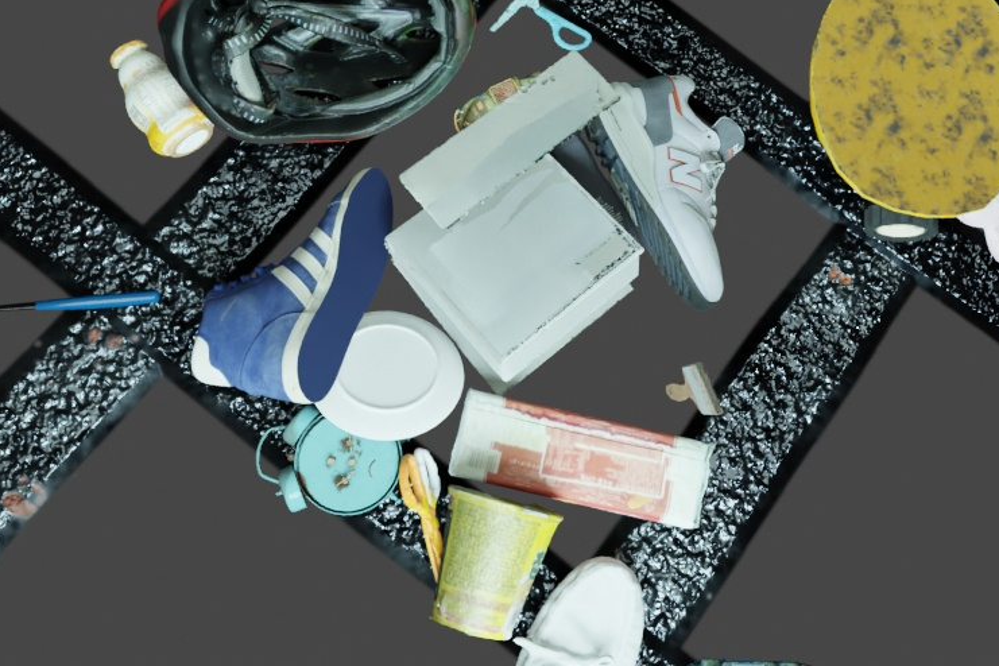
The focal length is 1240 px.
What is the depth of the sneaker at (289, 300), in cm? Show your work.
Edge pixels: (370, 168), (263, 398)
True span across the line of sight: about 22.2 cm
Span in pixels = sqrt((370 - 263)^2 + (398 - 168)^2) = 254 px
Depth = focal length * true span / span in pixels = 1240 * 22.2 / 254 = 108.4 cm
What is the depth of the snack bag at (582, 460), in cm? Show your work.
Edge pixels: (457, 432), (705, 489)
True span across the line of sight: about 22.4 cm
Span in pixels = sqrt((705 - 457)^2 + (489 - 432)^2) = 254 px
Depth = focal length * true span / span in pixels = 1240 * 22.4 / 254 = 109.4 cm
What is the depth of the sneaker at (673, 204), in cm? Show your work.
Edge pixels: (610, 85), (723, 286)
True span across the line of sight: about 21.5 cm
Span in pixels = sqrt((723 - 610)^2 + (286 - 85)^2) = 231 px
Depth = focal length * true span / span in pixels = 1240 * 21.5 / 231 = 115.4 cm
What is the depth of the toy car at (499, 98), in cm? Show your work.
Edge pixels: (454, 129), (535, 74)
True span across the line of sight: about 9.3 cm
Span in pixels = sqrt((535 - 454)^2 + (129 - 74)^2) = 98 px
Depth = focal length * true span / span in pixels = 1240 * 9.3 / 98 = 117.7 cm
